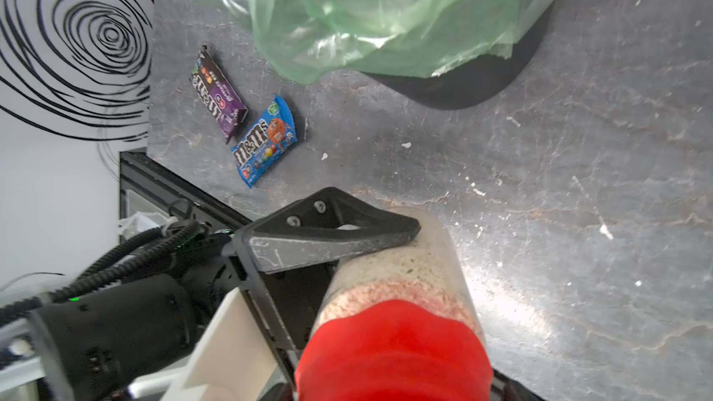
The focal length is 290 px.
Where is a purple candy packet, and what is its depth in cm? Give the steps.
Location: (218, 94)
Endpoints: (197, 60), (238, 127)
Size in pixels = √((238 - 197)² + (127 - 60)²) = 79 px
Real size ≈ 11.0 cm
Depth = focal length · real size / size in pixels = 290 · 11.0 / 79 = 40.4 cm
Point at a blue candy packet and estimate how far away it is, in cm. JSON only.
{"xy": [269, 137], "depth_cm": 38.9}
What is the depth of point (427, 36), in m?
0.108
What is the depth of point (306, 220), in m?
0.151
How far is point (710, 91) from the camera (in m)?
0.233
